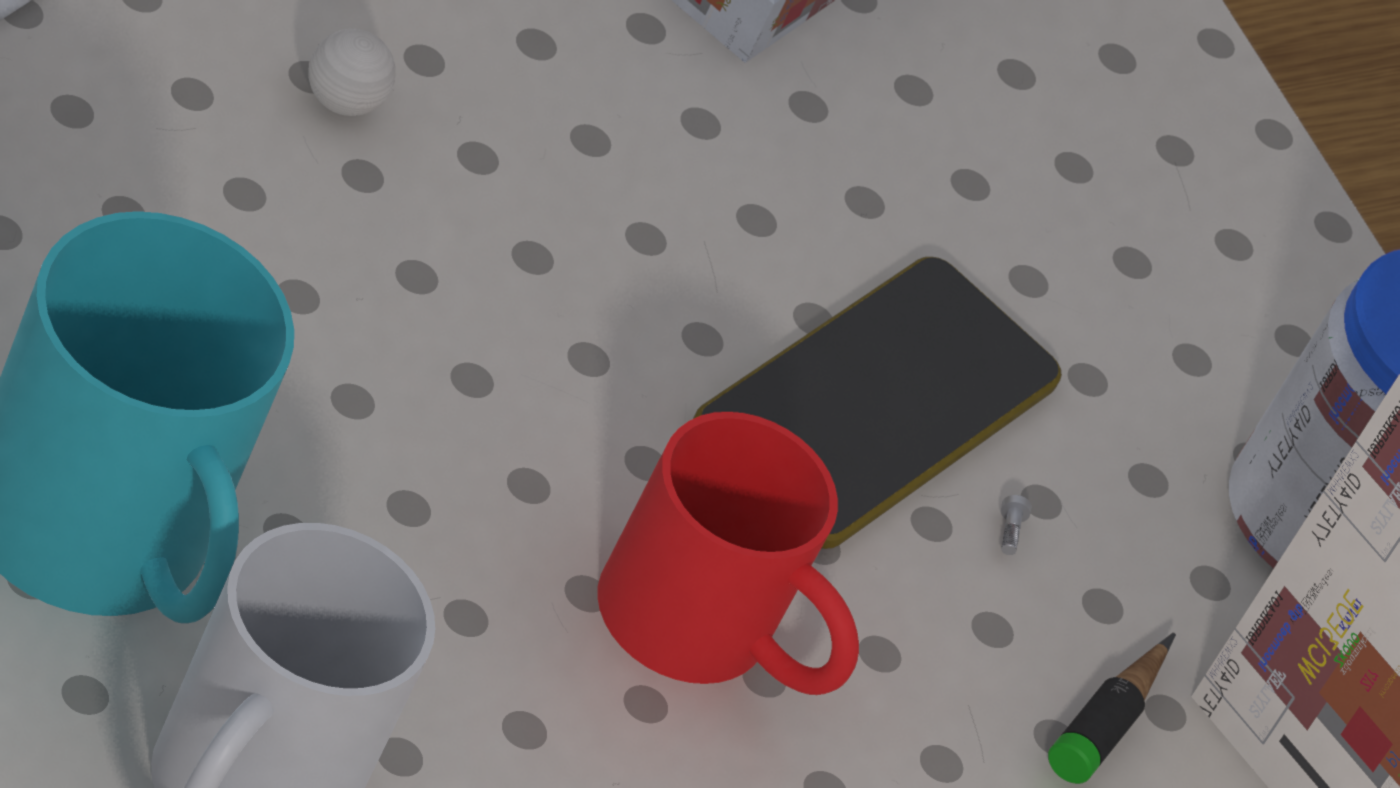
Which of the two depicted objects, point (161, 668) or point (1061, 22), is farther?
point (1061, 22)

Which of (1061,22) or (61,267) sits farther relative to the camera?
(1061,22)

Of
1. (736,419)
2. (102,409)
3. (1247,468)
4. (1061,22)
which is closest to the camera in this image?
(102,409)

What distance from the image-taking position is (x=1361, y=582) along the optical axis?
2105 mm

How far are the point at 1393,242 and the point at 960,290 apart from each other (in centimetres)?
121.0

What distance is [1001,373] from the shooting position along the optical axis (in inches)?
89.00

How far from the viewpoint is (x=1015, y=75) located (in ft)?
7.821

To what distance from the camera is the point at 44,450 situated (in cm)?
200.0

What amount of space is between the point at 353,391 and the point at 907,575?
219 mm

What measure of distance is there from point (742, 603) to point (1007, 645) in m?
0.140

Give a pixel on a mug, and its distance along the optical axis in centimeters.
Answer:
(114,459), 198.7 centimeters

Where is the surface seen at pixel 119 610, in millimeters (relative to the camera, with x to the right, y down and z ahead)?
(-204, 76, 2052)

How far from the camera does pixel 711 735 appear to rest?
2.108 m

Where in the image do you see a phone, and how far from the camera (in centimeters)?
[898, 387], 223.8 centimeters

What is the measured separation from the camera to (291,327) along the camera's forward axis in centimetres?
201.2

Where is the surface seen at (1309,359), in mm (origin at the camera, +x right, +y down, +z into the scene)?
(231, -13, 2208)

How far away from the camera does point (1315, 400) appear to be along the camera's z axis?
2199mm

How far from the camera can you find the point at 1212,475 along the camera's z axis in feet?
7.462

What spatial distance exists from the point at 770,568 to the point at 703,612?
34mm
